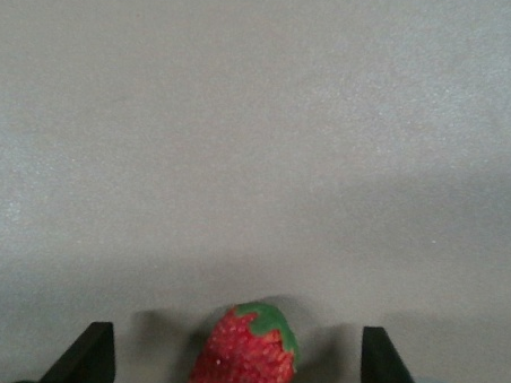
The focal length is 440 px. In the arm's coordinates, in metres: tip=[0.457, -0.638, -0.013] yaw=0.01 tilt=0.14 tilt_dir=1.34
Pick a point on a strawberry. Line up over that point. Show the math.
Strawberry: pixel (245, 362)
Going straight down, the gripper lands at: (238, 352)
Error right in the picture ≈ 0.003 m
Error up in the picture ≈ 0.006 m, after correcting for the viewing angle (in raw pixels, the point is below the landing spot)
Picture right, in the arm's axes = (cos(yaw), sin(yaw)) = (cos(0.01), sin(0.01)) = (1.000, 0.010)
Picture up, in the arm's axes = (-sin(yaw), cos(yaw)) = (-0.010, 1.000)
Move = error right * picture right + error up * picture up = 0.003 * (1.000, 0.010) + 0.006 * (-0.010, 1.000) = (0.003, 0.006) m
Target = tip + move = (0.457, -0.638) + (0.003, 0.006) = (0.460, -0.632) m
Length of the move = sqrt(0.003^2 + 0.006^2) = 0.007 m
Lined up before moving (within 0.02 m)? 0.007 < 0.02, so yes
